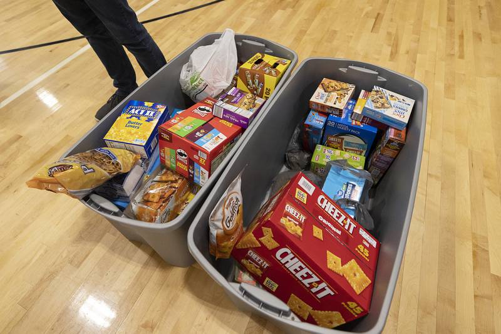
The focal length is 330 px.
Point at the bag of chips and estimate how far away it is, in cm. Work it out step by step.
Pixel: (84, 171)
Opposite edges: (29, 186), (139, 156)
Apparent size = sqrt((139 - 29)^2 + (186 - 156)^2) = 114 px
True size: about 31.9 cm
Distance from the camera = focal length * true size / apparent size = 330 * 31.9 / 114 = 92.3 cm
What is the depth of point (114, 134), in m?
1.079
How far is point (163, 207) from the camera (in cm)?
99.6
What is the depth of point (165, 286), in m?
1.143
